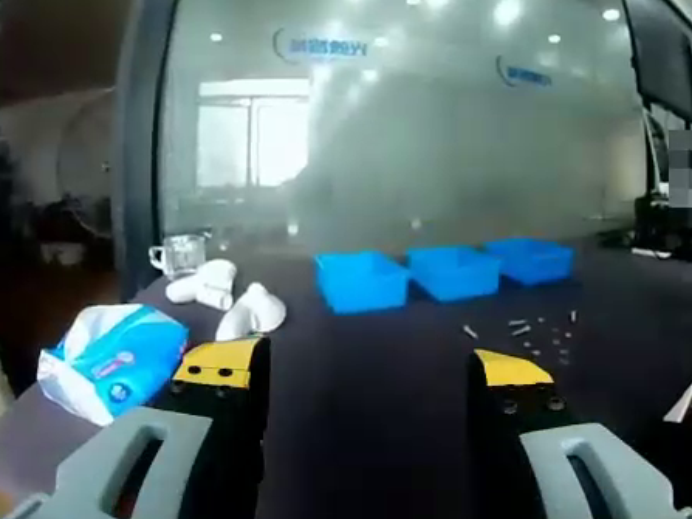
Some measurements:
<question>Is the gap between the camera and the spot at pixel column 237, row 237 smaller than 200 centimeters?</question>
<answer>Yes.</answer>
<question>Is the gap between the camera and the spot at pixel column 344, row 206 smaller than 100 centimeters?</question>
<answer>Yes.</answer>
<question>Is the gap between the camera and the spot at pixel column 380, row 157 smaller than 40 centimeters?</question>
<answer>No.</answer>
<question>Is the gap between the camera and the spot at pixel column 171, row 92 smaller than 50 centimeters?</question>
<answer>No.</answer>
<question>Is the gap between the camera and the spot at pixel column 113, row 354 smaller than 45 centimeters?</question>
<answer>Yes.</answer>
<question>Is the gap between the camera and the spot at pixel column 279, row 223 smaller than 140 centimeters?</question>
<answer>Yes.</answer>
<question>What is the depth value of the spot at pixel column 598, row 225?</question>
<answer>93.7 centimeters.</answer>
